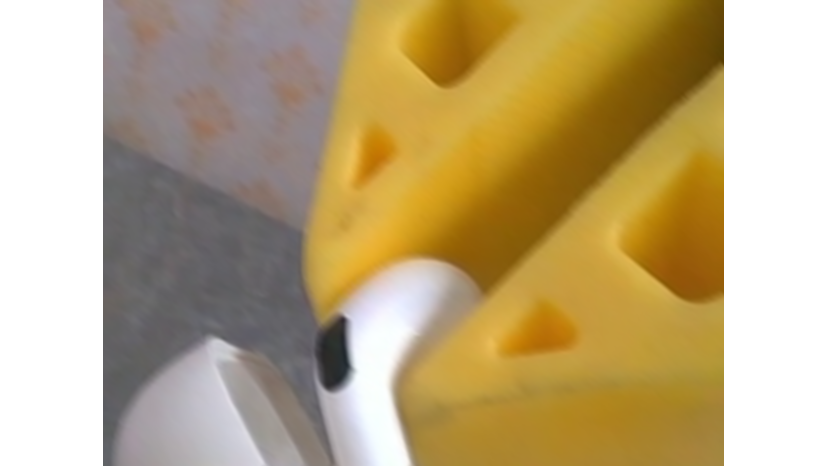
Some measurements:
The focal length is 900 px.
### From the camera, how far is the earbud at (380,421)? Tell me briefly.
Approximately 73 mm.

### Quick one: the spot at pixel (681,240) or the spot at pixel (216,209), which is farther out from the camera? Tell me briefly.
The spot at pixel (216,209), by depth.

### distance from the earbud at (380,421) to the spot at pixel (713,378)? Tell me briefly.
Straight line: 26 mm.

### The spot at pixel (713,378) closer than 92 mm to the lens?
yes

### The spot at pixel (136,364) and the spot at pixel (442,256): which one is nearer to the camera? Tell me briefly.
The spot at pixel (442,256), it seems.

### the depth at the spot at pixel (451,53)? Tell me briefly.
I'd say 97 mm.

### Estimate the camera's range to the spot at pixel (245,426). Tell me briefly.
That's 67 mm.

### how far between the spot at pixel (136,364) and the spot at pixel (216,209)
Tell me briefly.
My estimate is 221 mm.

